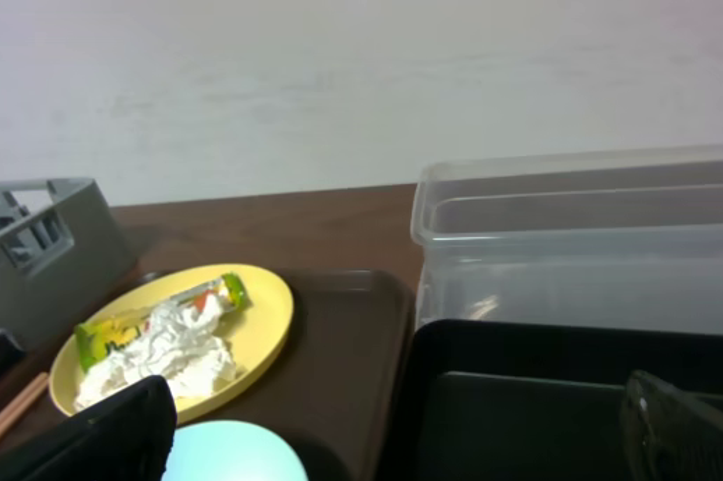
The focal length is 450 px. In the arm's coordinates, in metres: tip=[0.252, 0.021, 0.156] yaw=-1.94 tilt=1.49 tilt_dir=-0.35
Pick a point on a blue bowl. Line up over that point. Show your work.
Blue bowl: at (232, 467)
Going straight down, the gripper lands: below the picture
Error right in the picture ≈ -0.108 m
Error up in the picture ≈ 0.091 m
Picture right, in the arm's axes = (cos(yaw), sin(yaw)) = (cos(-1.94), sin(-1.94)) = (-0.361, -0.933)
Picture up, in the arm's axes = (-sin(yaw), cos(yaw)) = (0.933, -0.361)
Move = error right × picture right + error up × picture up = -0.108 × (-0.361, -0.933) + 0.091 × (0.933, -0.361) = (0.124, 0.068) m
Target = tip + move = (0.252, 0.021) + (0.124, 0.068) = (0.376, 0.089) m
Distance to move = √(0.124² + 0.068²) = 0.141 m
Lined up before the move (within 0.02 m)? 0.141 ≥ 0.02, so no
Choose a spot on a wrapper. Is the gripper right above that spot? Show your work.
Wrapper: at (116, 333)
Going straight down, the gripper lands: below the picture
Error right in the picture ≈ -0.243 m
Error up in the picture ≈ 0.216 m
Picture right, in the arm's axes = (cos(yaw), sin(yaw)) = (cos(-1.94), sin(-1.94)) = (-0.361, -0.933)
Picture up, in the arm's axes = (-sin(yaw), cos(yaw)) = (0.933, -0.361)
Move = error right × picture right + error up × picture up = -0.243 × (-0.361, -0.933) + 0.216 × (0.933, -0.361) = (0.289, 0.149) m
Target = tip + move = (0.252, 0.021) + (0.289, 0.149) = (0.541, 0.170) m
Distance to move = √(0.289² + 0.149²) = 0.325 m
Lined up (within 0.02 m)? 0.325 ≥ 0.02, so no
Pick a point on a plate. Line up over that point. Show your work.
Plate: at (260, 328)
Going straight down, the gripper lands: below the picture
Error right in the picture ≈ -0.132 m
Error up in the picture ≈ 0.230 m
Picture right, in the arm's axes = (cos(yaw), sin(yaw)) = (cos(-1.94), sin(-1.94)) = (-0.361, -0.933)
Picture up, in the arm's axes = (-sin(yaw), cos(yaw)) = (0.933, -0.361)
Move = error right × picture right + error up × picture up = -0.132 × (-0.361, -0.933) + 0.230 × (0.933, -0.361) = (0.262, 0.040) m
Target = tip + move = (0.252, 0.021) + (0.262, 0.040) = (0.514, 0.061) m
Distance to move = √(0.262² + 0.040²) = 0.265 m
Lined up before the move (within 0.02 m)? 0.265 ≥ 0.02, so no
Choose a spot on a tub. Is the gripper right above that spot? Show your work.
Tub: at (616, 239)
Going straight down, the gripper lands: below the picture
Error right in the picture ≈ 0.164 m
Error up in the picture ≈ 0.255 m
Picture right, in the arm's axes = (cos(yaw), sin(yaw)) = (cos(-1.94), sin(-1.94)) = (-0.361, -0.933)
Picture up, in the arm's axes = (-sin(yaw), cos(yaw)) = (0.933, -0.361)
Move = error right × picture right + error up × picture up = 0.164 × (-0.361, -0.933) + 0.255 × (0.933, -0.361) = (0.179, -0.245) m
Target = tip + move = (0.252, 0.021) + (0.179, -0.245) = (0.431, -0.224) m
Distance to move = √(0.179² + (-0.245)²) = 0.303 m
Lined up (within 0.02 m)? 0.303 ≥ 0.02, so no
